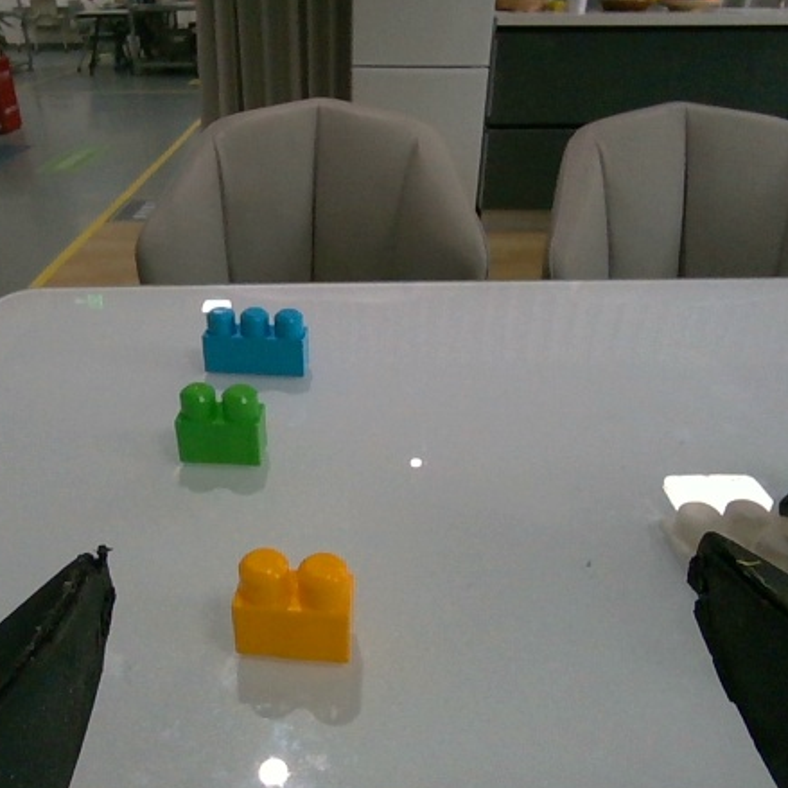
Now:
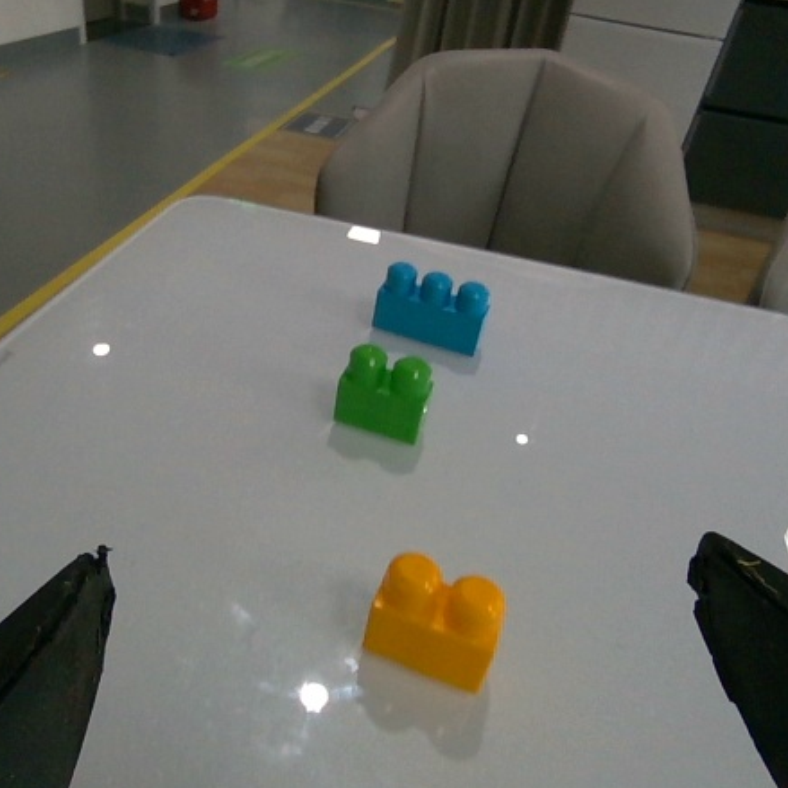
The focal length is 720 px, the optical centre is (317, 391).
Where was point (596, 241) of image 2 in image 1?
[403, 255]
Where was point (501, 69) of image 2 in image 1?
[282, 121]
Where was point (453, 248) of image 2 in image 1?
[272, 287]
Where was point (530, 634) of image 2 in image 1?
[390, 599]
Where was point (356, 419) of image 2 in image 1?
[200, 455]
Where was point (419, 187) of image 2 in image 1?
[234, 241]
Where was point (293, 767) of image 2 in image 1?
[188, 778]
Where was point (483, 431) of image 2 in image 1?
[323, 438]
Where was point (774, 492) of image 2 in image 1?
[583, 427]
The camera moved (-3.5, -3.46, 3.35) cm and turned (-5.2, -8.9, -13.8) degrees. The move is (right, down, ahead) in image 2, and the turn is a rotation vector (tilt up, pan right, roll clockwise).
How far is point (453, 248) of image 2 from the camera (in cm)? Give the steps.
Same point in image 1: (272, 287)
Lens distortion: small
With the camera's turn undone = (272, 287) rotated by (5.2, 8.9, 13.8) degrees = (418, 225)
Shift in x = 418 - 453 = -35 px
Pixels from centre = 418 - 317 = 101 px
Depth = (focal length * move right - pixels from centre * move ahead) / shift = (720 * (-3.5) - 101 * 3.35) / (-35) = (-2520 - 338.35) / (-35) = -2858.35 / (-35) = 81.7 cm
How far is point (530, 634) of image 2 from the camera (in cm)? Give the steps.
Same point in image 1: (390, 599)
Lens distortion: small
With the camera's turn undone = (390, 599) rotated by (5.2, 8.9, 13.8) degrees = (457, 559)
Shift in y = 559 - 634 = -75 px
Pixels from centre = 559 - 391 = 168 px
Depth = (focal length * move down - pixels from centre * move ahead) / shift = (720 * (-3.46) - 168 * 3.35) / (-75) = (-2491.2 - 562.8) / (-75) = -3054 / (-75) = 40.7 cm
